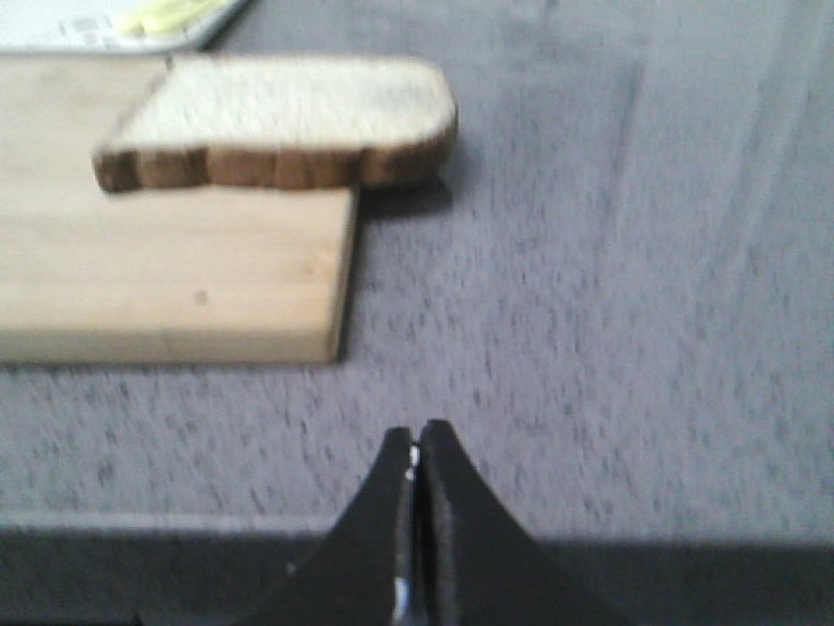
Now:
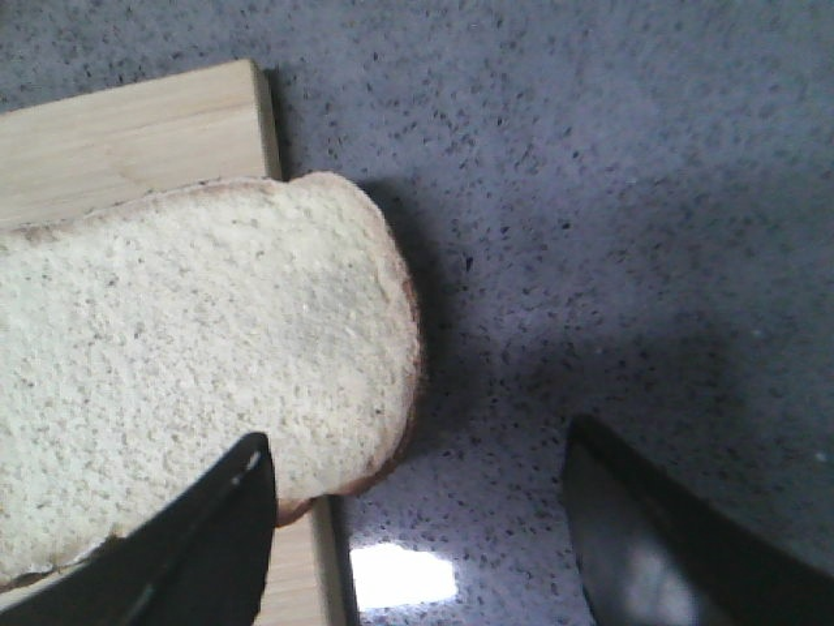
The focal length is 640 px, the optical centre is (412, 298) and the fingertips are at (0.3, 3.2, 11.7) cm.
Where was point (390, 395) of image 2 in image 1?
[429, 121]
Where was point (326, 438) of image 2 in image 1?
[380, 129]
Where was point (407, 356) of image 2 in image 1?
[445, 113]
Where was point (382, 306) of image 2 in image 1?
[433, 99]
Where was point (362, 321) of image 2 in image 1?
[419, 101]
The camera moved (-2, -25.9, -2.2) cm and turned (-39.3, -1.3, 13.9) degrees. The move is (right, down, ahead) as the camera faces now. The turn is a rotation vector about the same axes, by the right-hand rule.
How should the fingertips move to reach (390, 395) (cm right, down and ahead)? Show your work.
In image 1: (429, 121)
Lens distortion: small
With the camera's turn undone = (429, 121) rotated by (39.3, 1.3, -13.9) degrees = (309, -601)
Parallax in y = -601 − 395 = -996 px
Pixels from centre = -601 − 298 = -899 px
Depth = (focal length × move down − pixels from centre × move ahead) ÷ parallax = (640 × (-25.9) − (-899) × (-2.2)) ÷ (-996) = (-16576 − 1977.8) ÷ (-996) = -18553.8 ÷ (-996) = 18.6 cm
Right of the camera = (x − centre x) × depth ÷ focal length = (390 − 412) × 18.6 ÷ 640 = -0.6 cm
Down from the camera = (y − centre y) × depth ÷ focal length = (395 − 298) × 18.6 ÷ 640 = 2.8 cm
Offset = (right, down, depth) − fingertips = (-0.6, 2.8, 18.6) − (0.3, 3.2, 11.7) = (-0.9, -0.4, 6.9) cm
Would the fingertips close on that exact spot? no
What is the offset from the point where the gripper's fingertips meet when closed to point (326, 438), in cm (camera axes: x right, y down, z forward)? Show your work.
In image 1: (380, 129)
Lens distortion: small
With the camera's turn undone = (380, 129) rotated by (39.3, 1.3, -13.9) degrees = (237, -551)
Parallax in y = -551 − 438 = -989 px
Pixels from centre = -551 − 298 = -849 px
Depth = (focal length × move down − pixels from centre × move ahead) ÷ parallax = (640 × (-25.9) − (-849) × (-2.2)) ÷ (-989) = (-16576 − 1867.8) ÷ (-989) = -18443.8 ÷ (-989) = 18.6 cm
Right of the camera = (x − centre x) × depth ÷ focal length = (326 − 412) × 18.6 ÷ 640 = -2.5 cm
Down from the camera = (y − centre y) × depth ÷ focal length = (438 − 298) × 18.6 ÷ 640 = 4.1 cm
Offset = (right, down, depth) − fingertips = (-2.5, 4.1, 18.6) − (0.3, 3.2, 11.7) = (-2.8, 0.9, 6.9) cm
Would the fingertips close on that exact spot? no
